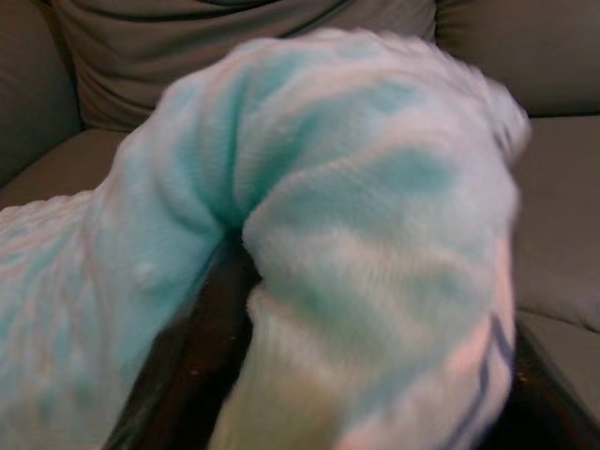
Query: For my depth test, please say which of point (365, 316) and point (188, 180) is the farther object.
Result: point (188, 180)
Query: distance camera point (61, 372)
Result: 9.8 centimeters
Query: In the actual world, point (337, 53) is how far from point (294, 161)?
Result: 2.2 centimeters
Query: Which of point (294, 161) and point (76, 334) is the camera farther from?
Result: point (76, 334)
